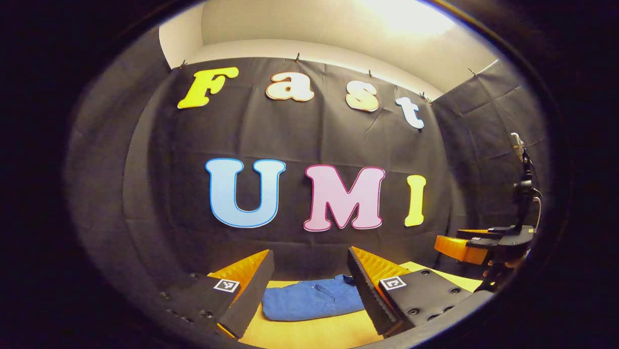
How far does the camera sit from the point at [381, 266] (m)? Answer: Roughly 0.094 meters from the viewpoint.
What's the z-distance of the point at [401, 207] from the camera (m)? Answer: I'd estimate 0.642 meters.
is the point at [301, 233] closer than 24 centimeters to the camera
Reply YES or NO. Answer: NO.
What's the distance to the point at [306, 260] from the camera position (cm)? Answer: Approximately 58.0 centimeters.
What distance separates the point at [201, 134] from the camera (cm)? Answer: 54.3 centimeters.
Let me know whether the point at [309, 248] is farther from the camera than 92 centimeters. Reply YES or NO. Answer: NO.
